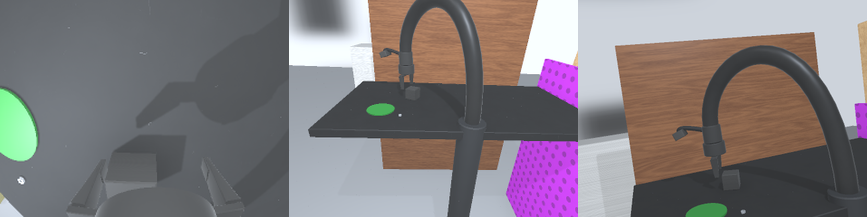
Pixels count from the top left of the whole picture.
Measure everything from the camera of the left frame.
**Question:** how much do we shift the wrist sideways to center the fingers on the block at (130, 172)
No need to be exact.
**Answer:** 2 centimetres left

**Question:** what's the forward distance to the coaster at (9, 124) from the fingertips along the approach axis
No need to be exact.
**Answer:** 4 centimetres

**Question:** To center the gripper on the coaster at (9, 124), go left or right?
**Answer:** left

